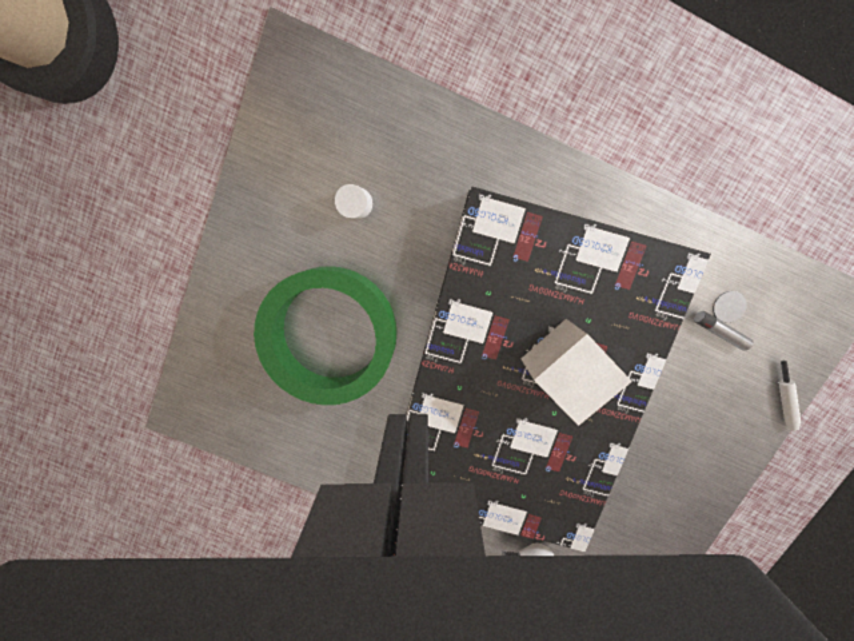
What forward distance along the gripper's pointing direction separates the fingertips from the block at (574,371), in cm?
10.5 centimetres
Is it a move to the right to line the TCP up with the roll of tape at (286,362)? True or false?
false
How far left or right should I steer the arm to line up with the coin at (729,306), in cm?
23.1 centimetres right
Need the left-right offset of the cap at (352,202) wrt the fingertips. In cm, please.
4.4 centimetres left
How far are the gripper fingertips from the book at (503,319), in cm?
15.9 centimetres
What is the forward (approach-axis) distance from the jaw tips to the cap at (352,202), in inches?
6.1 inches
